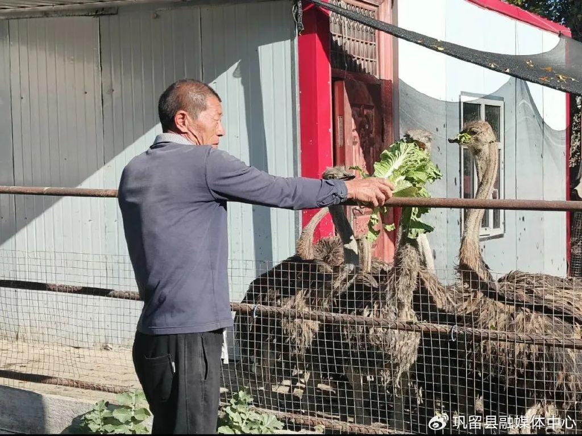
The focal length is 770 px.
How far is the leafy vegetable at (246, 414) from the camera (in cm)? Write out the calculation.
Opposite edges: (218, 424), (283, 424)
Real span: about 36.2 cm
Span in the image = 283 - 218 = 65 px
Distance = focal length * real span / span in the image = 770 * 36.2 / 65 = 428.8 cm
